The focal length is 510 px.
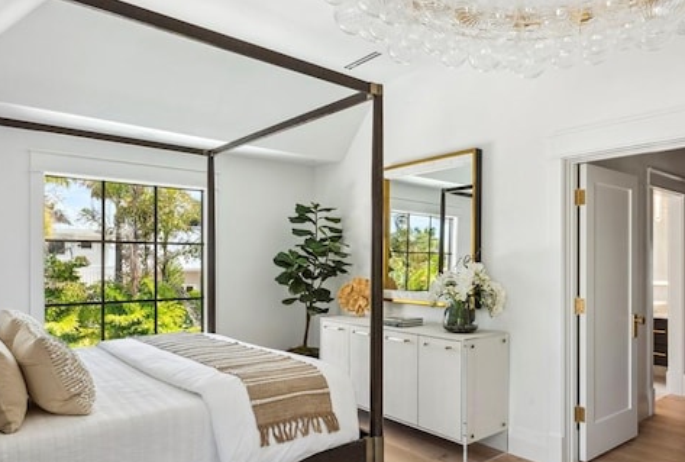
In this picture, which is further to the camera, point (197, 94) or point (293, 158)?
point (293, 158)

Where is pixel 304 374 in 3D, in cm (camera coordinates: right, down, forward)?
(-17, 66, 230)

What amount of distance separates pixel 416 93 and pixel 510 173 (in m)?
1.09

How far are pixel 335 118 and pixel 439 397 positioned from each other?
8.48 feet

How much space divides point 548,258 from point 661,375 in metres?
3.57

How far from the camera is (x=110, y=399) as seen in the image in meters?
1.98

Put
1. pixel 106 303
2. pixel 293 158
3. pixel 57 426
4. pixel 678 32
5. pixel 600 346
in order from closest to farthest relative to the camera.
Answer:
pixel 57 426, pixel 678 32, pixel 600 346, pixel 106 303, pixel 293 158

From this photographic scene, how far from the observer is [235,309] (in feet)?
15.9

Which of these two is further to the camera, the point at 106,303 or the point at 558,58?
the point at 106,303

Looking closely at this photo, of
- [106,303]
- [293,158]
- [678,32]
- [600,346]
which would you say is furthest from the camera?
[293,158]

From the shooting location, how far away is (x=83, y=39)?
3200 mm

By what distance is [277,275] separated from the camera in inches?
202

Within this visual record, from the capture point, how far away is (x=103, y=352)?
2.92m

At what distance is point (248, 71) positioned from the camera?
155 inches

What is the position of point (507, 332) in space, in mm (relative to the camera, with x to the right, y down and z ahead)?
(1133, 700, 3520)

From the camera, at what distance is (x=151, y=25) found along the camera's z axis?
1775mm

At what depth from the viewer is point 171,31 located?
1.80 meters

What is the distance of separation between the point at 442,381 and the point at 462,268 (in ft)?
2.62

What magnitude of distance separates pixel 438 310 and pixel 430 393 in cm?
79

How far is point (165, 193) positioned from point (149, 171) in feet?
0.88

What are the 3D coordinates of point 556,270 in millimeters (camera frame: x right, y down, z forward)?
(1352, 251, 3271)

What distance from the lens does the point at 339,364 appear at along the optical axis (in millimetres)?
4127

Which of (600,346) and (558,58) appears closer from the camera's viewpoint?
(558,58)
